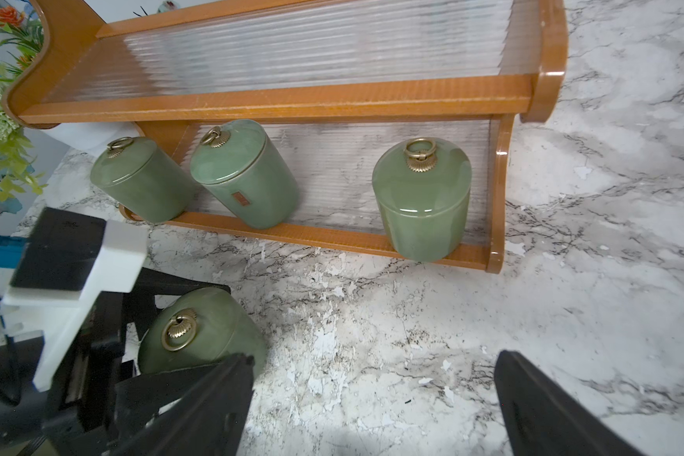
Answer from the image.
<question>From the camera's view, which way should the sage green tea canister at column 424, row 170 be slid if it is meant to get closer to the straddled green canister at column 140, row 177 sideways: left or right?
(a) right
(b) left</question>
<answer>(b) left</answer>
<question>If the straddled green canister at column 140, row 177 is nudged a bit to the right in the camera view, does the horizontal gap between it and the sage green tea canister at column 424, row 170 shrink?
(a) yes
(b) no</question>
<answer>(a) yes</answer>
